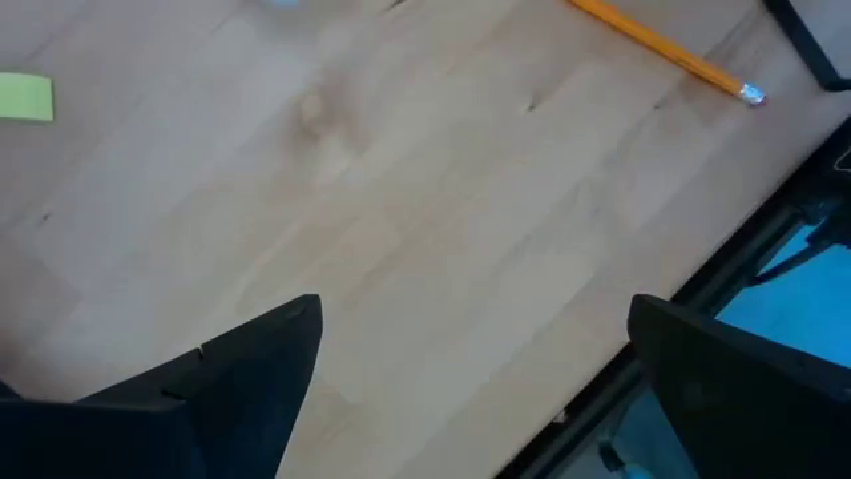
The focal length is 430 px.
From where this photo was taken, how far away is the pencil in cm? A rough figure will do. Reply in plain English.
From the lens, the pencil is about 25 cm away.
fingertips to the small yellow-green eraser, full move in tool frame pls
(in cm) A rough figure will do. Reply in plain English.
The hand-frame displacement from the fingertips to the small yellow-green eraser is 20 cm to the left, 6 cm up and 12 cm forward.
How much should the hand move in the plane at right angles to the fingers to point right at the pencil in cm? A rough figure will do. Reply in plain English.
Aligning the claw with the pencil in the tool frame takes 18 cm to the right and 5 cm up.
